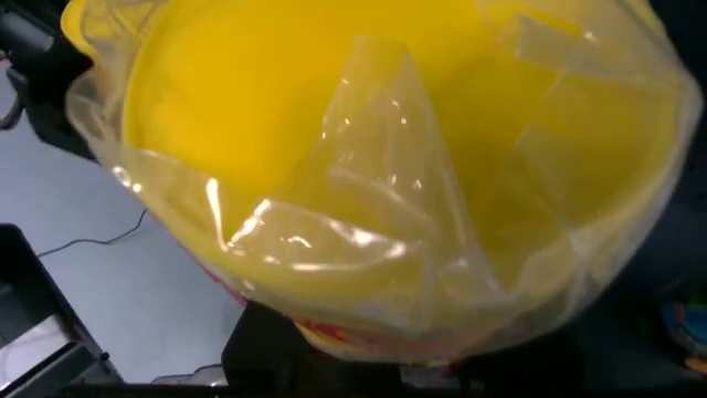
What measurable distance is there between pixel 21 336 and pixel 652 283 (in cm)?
67.5

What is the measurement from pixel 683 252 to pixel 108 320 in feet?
5.084

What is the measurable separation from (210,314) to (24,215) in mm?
891

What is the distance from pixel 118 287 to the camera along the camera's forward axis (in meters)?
1.335

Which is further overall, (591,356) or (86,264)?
(86,264)

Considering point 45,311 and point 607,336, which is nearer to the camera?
point 607,336

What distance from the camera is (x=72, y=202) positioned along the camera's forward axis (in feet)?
4.819

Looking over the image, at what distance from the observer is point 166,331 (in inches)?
49.36

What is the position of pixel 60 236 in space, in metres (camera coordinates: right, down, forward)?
(-1.121, 0.139, 1.401)

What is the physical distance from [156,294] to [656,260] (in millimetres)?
1422

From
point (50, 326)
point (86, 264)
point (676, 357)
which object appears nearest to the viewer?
point (676, 357)

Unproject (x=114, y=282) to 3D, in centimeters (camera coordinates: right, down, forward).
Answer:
(-87.6, 30.4, 134.4)

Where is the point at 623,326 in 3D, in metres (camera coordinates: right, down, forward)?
(0.208, 0.097, 0.279)

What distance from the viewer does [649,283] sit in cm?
29.9

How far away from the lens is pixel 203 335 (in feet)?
4.003

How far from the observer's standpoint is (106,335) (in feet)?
4.152

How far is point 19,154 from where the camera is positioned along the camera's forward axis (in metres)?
1.569

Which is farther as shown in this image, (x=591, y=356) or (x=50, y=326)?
(x=50, y=326)

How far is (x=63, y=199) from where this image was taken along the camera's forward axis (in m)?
1.475

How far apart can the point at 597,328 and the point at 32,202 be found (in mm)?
1886

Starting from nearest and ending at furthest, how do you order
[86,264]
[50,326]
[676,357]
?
[676,357], [50,326], [86,264]

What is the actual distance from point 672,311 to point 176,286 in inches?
54.63

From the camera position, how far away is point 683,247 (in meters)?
0.316
